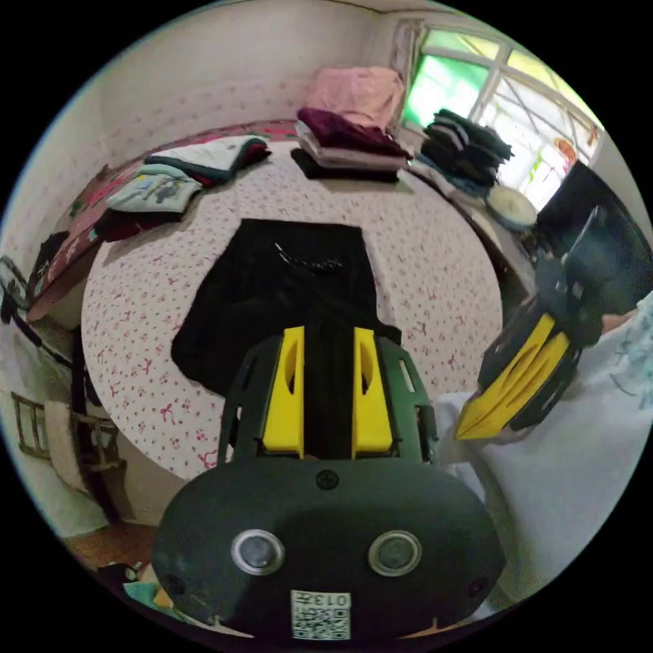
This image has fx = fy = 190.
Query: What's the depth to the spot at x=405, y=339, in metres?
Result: 0.306 m
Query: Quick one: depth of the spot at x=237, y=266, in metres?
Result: 0.304 m
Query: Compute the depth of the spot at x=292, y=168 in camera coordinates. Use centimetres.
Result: 51.9 cm
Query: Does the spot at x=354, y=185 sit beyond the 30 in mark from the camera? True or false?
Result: False
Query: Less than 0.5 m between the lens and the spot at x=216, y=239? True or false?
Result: True
